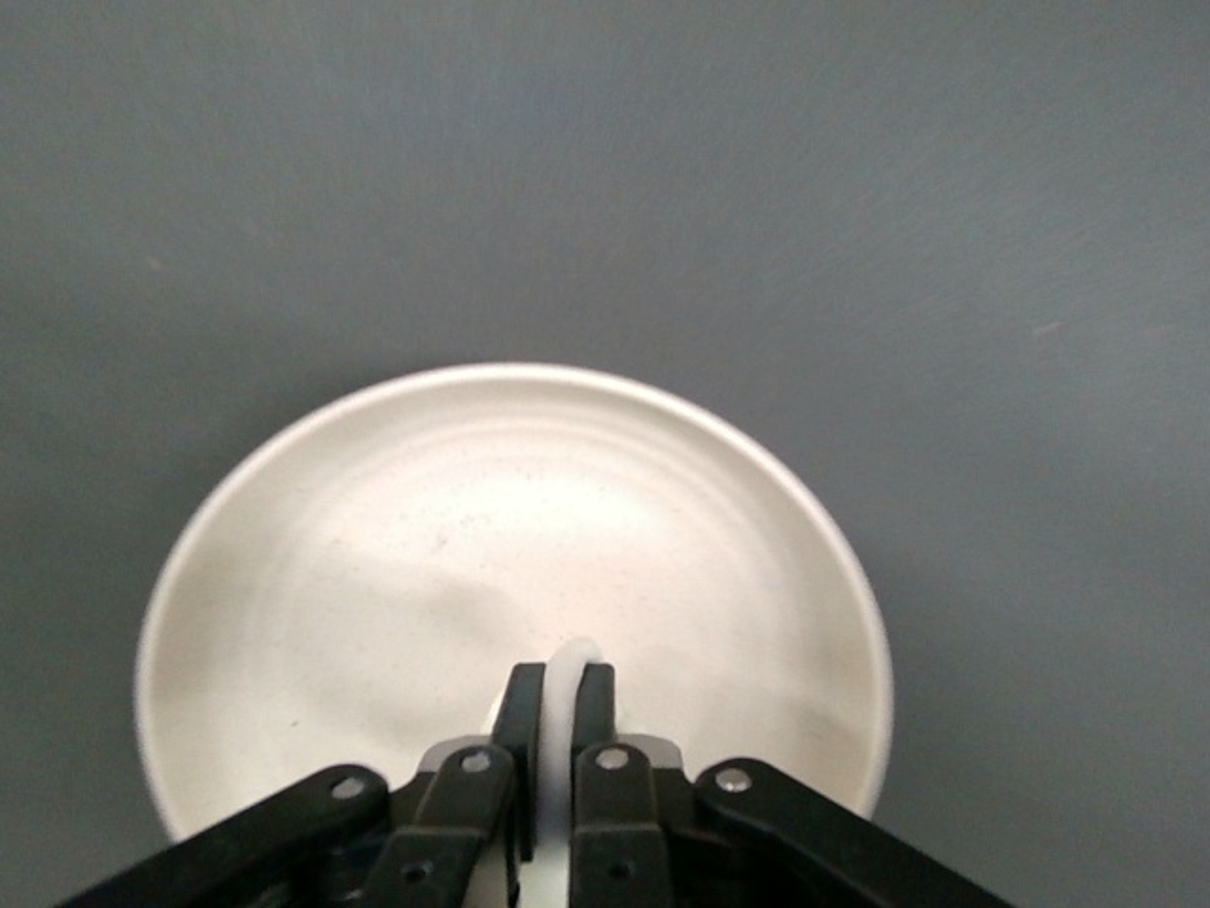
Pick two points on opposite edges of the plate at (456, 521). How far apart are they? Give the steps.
True span ≈ 19.8 cm
Opposite edges: (150, 606), (866, 583)
Span in pixels = √((866 - 150)² + (606 - 583)²) = 716 px
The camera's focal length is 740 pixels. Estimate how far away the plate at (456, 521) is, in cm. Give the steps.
Distance = focal length × true span / span in pixels = 740 × 19.8 / 716 = 20.5 cm
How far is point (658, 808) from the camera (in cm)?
10.8
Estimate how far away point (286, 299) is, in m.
0.202
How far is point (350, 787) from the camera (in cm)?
11.1
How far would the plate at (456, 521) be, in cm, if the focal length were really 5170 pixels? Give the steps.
Distance = focal length × true span / span in pixels = 5170 × 19.8 / 716 = 143.0 cm
